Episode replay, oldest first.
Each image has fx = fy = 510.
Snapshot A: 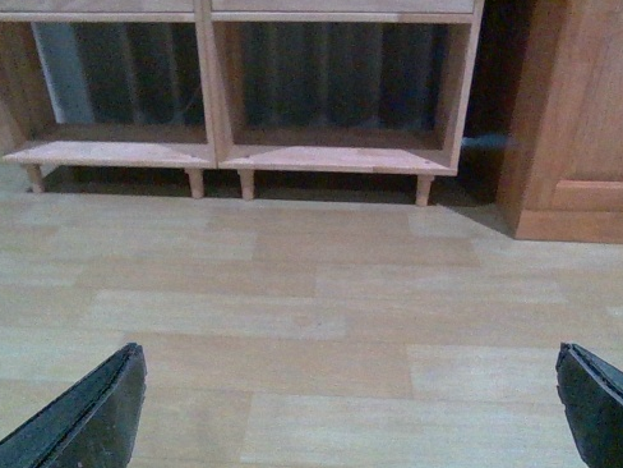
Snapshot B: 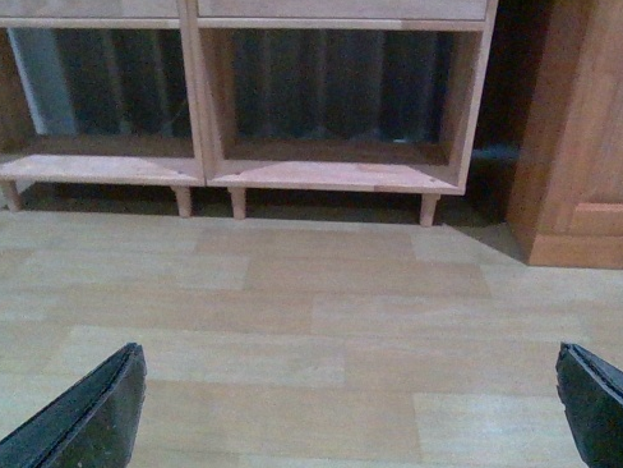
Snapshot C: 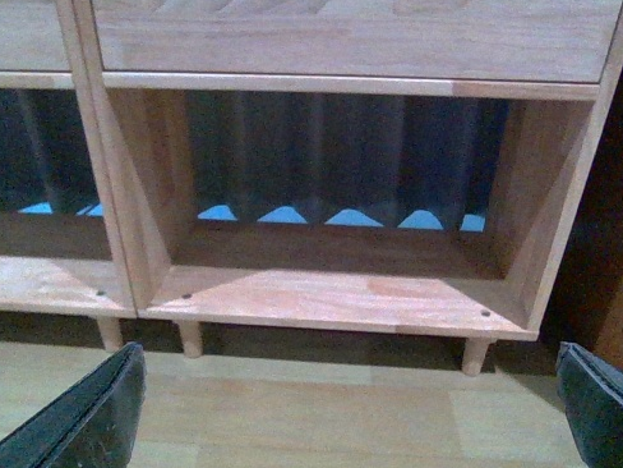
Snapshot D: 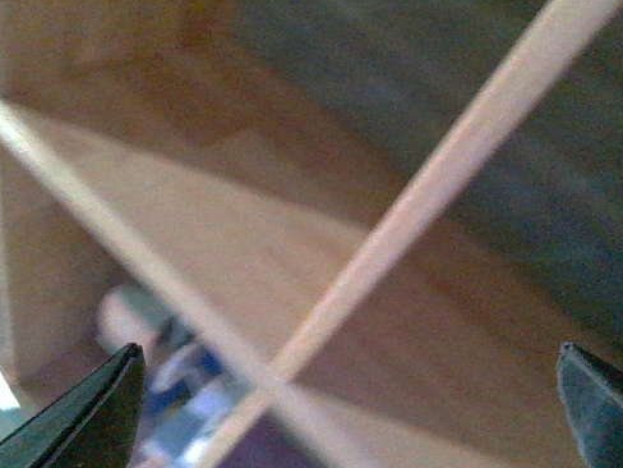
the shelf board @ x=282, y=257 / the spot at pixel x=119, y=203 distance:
13.6 centimetres
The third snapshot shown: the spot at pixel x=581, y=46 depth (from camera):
51.9 centimetres
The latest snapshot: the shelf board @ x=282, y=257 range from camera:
42.6 centimetres
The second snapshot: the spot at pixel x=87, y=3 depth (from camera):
101.2 centimetres
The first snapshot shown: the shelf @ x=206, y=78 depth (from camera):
114.4 centimetres
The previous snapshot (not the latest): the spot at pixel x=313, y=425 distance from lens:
72.2 centimetres
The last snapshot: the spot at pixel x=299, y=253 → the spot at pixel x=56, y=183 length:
20.2 centimetres
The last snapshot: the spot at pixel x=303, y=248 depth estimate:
44.6 centimetres
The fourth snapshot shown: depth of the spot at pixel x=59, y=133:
41.5 centimetres
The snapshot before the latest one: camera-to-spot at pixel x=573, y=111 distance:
59.1 centimetres
